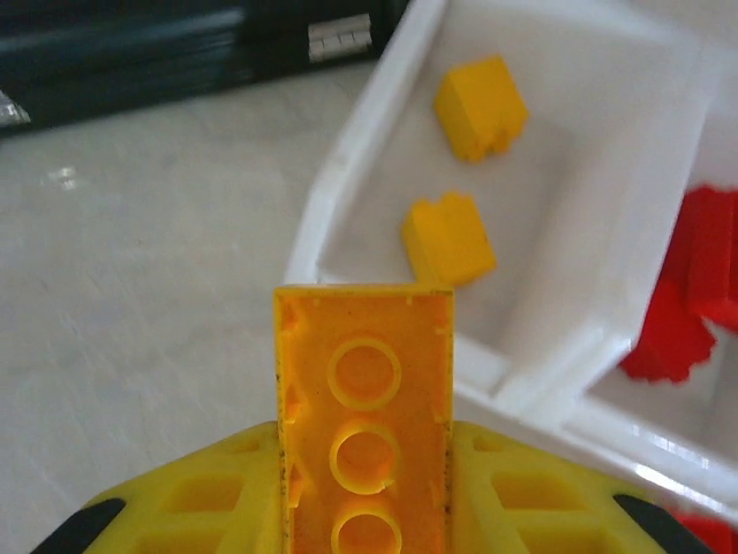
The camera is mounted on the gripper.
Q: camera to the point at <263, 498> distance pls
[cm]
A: 6.3 cm
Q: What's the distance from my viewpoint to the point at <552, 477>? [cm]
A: 6.9 cm
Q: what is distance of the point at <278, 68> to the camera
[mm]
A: 238 mm
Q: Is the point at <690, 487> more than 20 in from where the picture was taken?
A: no
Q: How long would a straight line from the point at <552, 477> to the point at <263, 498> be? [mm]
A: 44 mm
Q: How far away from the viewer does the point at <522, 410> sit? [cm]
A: 19.7 cm
